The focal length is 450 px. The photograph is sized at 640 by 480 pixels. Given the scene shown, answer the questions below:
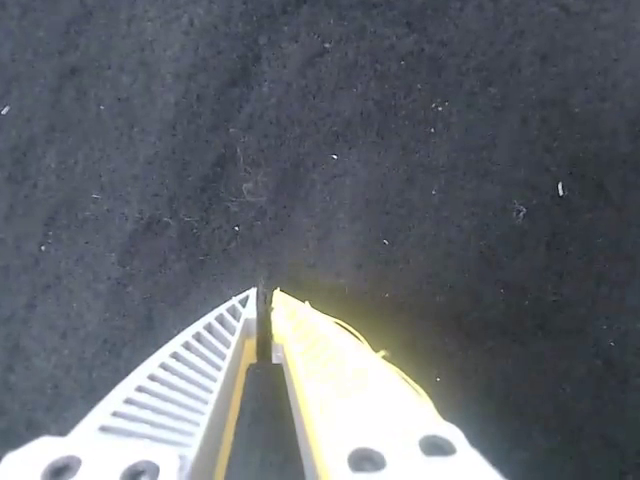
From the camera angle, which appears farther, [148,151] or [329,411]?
[148,151]

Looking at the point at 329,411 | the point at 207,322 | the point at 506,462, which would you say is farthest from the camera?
the point at 506,462

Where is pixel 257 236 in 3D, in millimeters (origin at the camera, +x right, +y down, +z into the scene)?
(-15, 1, 135)

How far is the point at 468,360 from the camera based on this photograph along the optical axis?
13.1cm

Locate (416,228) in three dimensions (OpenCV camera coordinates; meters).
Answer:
(0.032, -0.002, 0.134)

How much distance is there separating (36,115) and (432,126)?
0.12 metres

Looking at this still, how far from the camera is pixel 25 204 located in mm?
138

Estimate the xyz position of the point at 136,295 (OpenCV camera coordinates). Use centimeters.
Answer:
(-5.1, 1.8, 13.5)

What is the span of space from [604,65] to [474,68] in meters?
0.04

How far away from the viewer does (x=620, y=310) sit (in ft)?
0.43

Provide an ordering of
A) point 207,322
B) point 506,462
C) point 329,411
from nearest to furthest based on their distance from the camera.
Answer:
point 329,411 < point 207,322 < point 506,462

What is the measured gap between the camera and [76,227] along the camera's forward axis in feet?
0.45

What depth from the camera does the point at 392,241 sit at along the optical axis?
0.13m

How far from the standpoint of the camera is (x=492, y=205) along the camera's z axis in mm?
134

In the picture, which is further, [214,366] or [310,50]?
[310,50]

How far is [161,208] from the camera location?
0.14 m

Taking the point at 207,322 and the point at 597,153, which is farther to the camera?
the point at 597,153

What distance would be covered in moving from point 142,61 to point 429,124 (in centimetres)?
8.9

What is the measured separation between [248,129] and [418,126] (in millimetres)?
51

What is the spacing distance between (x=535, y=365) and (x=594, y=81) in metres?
0.09

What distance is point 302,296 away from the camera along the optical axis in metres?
0.13

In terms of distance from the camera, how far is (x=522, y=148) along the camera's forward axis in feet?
0.44

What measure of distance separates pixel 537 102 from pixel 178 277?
0.12 metres
